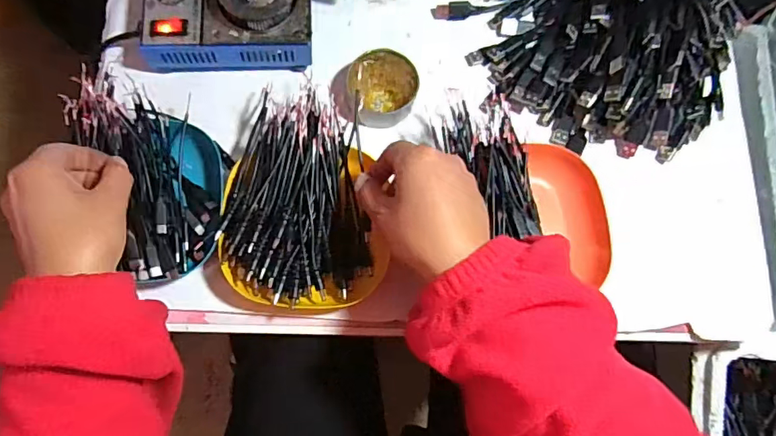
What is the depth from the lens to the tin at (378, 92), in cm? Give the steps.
Opposite edges: (382, 48), (382, 126)
True size parallel to the image plane ≈ 7.1 cm
Apparent size = 126 − 48 = 78 px
Focal length ≈ 510 px
Distance = focal length × true size ÷ apparent size = 510 × 7.1 ÷ 78 = 46.4 cm
